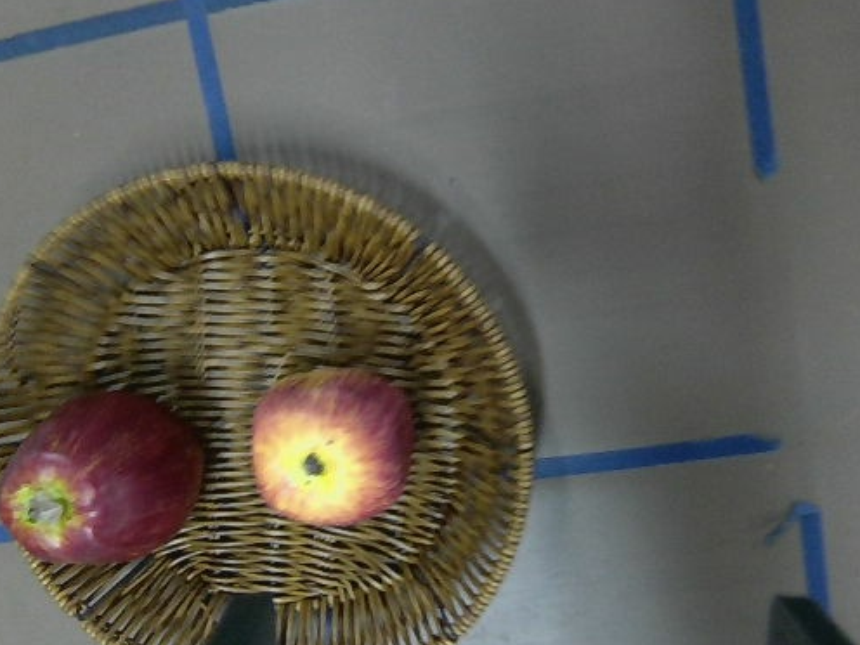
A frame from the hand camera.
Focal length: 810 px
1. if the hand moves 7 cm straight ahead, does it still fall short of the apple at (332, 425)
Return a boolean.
True
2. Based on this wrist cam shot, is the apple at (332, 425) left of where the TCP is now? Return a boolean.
True
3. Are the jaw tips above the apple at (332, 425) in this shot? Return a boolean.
False
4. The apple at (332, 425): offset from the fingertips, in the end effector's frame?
Left: 6.1 cm, down: 2.3 cm and forward: 16.0 cm
